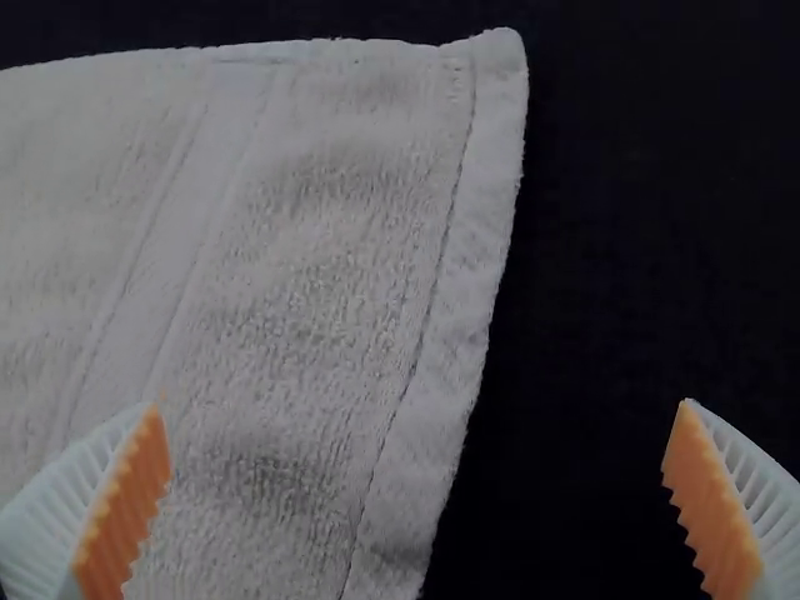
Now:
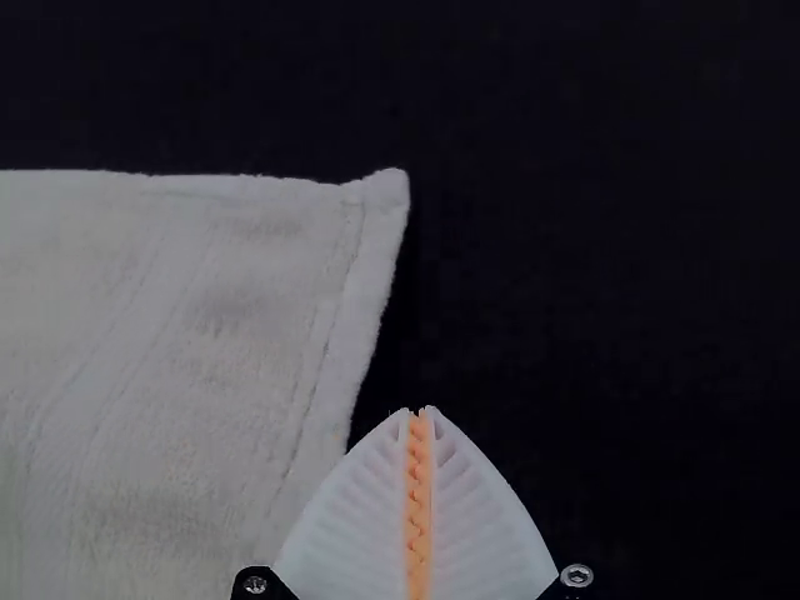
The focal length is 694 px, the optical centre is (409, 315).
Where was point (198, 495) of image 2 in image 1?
[246, 426]
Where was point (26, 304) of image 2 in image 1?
[30, 219]
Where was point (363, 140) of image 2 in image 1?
[429, 24]
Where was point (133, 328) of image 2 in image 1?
[159, 232]
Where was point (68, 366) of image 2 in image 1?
[78, 283]
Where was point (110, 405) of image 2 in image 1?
[130, 323]
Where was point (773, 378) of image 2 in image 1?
out of view
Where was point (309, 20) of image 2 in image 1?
out of view
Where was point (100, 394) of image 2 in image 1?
[118, 311]
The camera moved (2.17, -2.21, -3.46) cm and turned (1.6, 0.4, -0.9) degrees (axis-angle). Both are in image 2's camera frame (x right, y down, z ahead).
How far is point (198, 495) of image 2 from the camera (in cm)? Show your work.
Same point in image 1: (246, 426)
Lens distortion: too large to triangulate
Estimated depth: about 17.4 cm
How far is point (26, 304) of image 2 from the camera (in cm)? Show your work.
Same point in image 1: (30, 219)
Lens distortion: too large to triangulate
Estimated depth: about 21.3 cm
